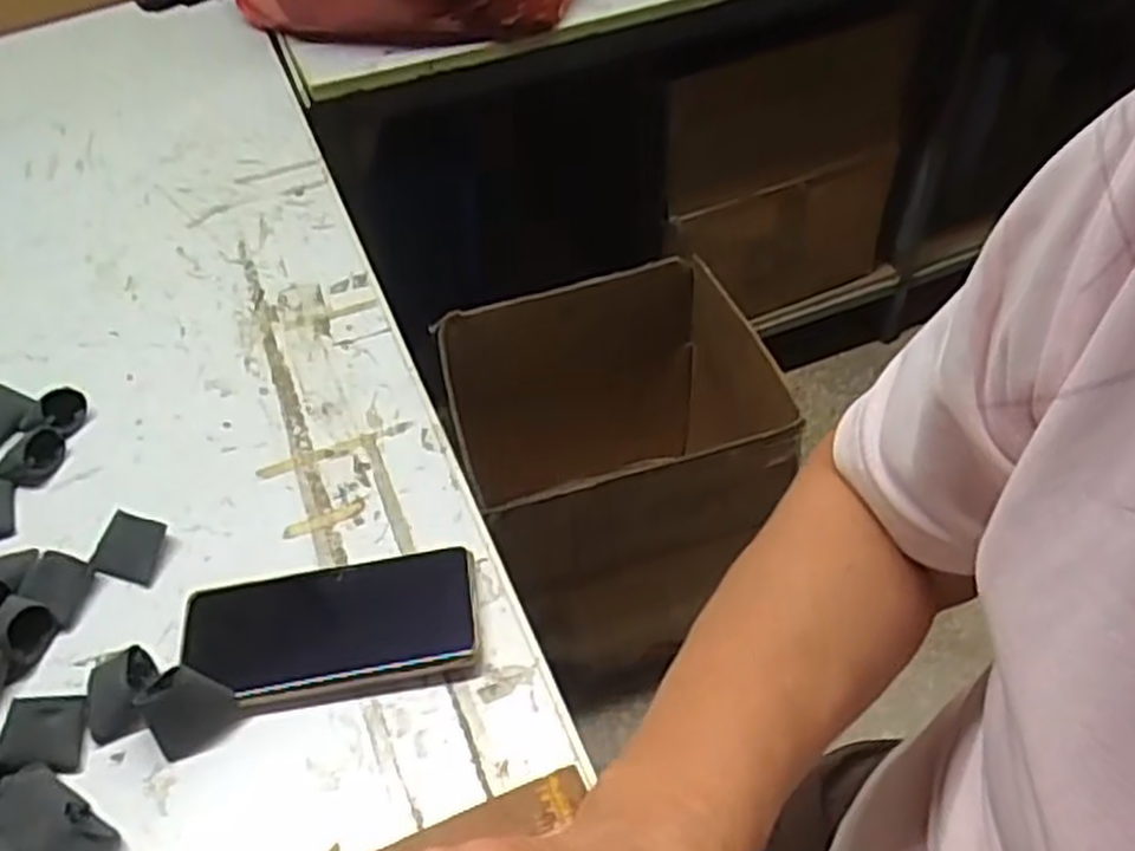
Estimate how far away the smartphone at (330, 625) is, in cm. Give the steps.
Opposite edges: (181, 658), (476, 603)
Physical span across the line of sight ≈ 16.4 cm
Span in pixels = √((476 - 181)² + (658 - 603)²) = 300 px
Focal length ≈ 910 px
Depth = focal length × physical span / span in pixels = 910 × 16.4 / 300 = 49.7 cm
